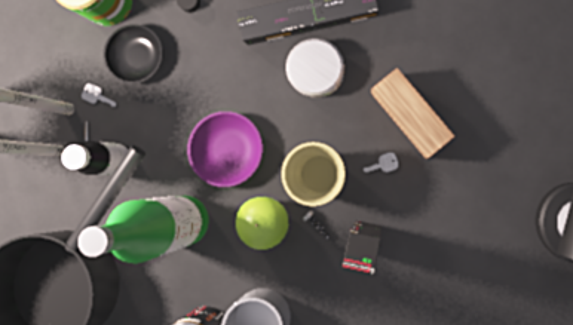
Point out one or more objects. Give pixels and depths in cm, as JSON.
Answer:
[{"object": "bowl", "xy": [224, 149], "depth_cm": 97.1}, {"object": "box", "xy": [308, 14], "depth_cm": 92.1}]

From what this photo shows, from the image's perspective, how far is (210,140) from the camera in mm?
974

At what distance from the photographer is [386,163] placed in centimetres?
93.4

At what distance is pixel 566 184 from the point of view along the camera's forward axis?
867 millimetres

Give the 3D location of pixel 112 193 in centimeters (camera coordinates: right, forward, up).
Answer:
(-23.3, 88.4, -4.1)

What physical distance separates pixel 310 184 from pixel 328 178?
28 mm

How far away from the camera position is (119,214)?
76.9cm

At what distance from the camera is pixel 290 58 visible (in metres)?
0.927

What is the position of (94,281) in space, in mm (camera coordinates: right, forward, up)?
(-262, 912, -162)

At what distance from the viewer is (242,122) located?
0.954m

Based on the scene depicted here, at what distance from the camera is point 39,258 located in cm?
101.2

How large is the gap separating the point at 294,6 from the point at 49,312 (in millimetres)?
590

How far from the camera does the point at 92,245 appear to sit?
685mm
